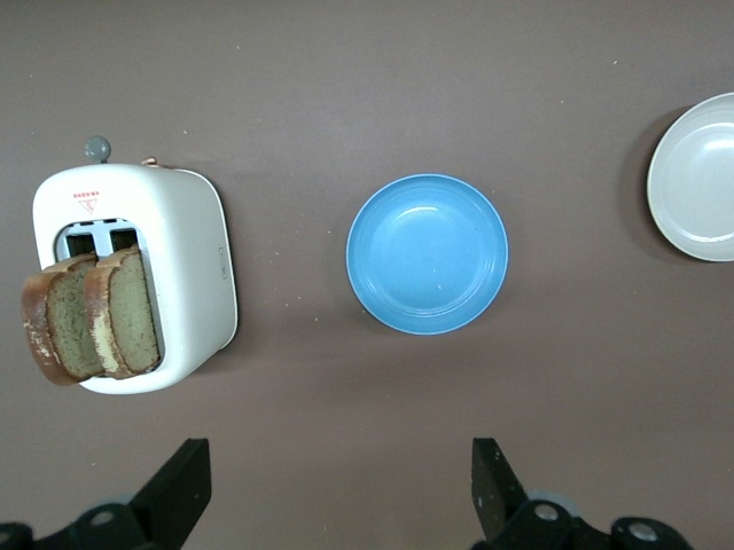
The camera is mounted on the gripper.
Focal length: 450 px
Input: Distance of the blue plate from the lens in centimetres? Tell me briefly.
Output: About 56.0 cm.
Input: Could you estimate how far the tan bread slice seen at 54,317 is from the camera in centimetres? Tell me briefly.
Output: Roughly 35.5 cm.
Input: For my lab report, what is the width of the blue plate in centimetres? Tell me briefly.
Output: Around 19.8 cm, I'd say.
